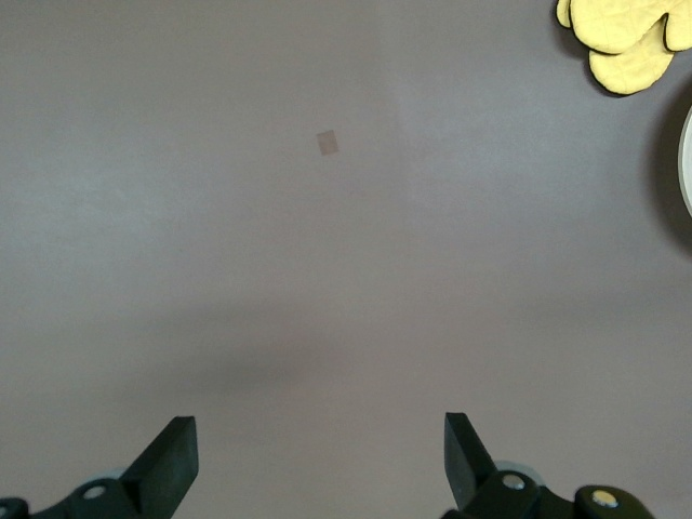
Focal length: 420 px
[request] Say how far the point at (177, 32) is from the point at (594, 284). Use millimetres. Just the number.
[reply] 651
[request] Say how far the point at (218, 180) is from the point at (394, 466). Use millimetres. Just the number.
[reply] 480
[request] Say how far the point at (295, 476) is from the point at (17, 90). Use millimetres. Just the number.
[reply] 662
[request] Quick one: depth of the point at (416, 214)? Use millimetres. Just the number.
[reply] 564
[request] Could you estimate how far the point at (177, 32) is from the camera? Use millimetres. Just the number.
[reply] 543
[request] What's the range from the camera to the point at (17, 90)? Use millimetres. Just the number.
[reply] 558
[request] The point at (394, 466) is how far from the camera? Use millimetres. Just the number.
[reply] 614
